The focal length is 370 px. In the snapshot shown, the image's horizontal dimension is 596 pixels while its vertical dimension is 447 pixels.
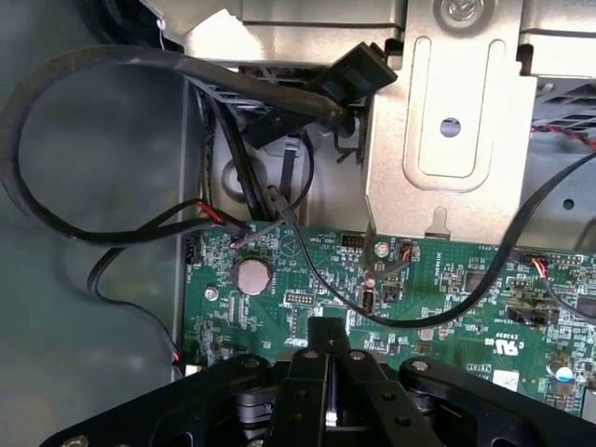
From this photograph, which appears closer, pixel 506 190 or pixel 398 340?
pixel 506 190

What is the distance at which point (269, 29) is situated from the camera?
11.8 centimetres

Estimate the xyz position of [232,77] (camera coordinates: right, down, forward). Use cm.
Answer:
(-1.9, -4.4, 10.8)

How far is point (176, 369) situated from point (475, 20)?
21.4 centimetres

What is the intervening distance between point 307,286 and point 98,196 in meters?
0.117

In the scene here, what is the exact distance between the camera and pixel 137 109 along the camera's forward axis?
0.160 m

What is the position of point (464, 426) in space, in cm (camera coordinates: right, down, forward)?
(4.2, 5.0, 9.1)

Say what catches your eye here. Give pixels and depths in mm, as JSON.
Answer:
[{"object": "green circuit board", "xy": [446, 304], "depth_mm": 200}, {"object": "pale folded metal bracket", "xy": [451, 141], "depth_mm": 113}, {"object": "round silver coin battery", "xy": [252, 277], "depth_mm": 206}]

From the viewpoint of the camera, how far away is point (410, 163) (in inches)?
4.54

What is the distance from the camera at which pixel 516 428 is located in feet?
0.258

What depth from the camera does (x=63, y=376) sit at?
0.413 feet

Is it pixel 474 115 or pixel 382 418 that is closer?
pixel 382 418

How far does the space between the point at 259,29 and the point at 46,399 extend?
0.140 m

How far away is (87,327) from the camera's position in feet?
0.444

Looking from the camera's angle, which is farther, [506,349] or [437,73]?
[506,349]

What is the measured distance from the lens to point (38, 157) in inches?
4.41

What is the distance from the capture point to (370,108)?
11.9 cm

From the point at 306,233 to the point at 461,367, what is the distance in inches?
4.49
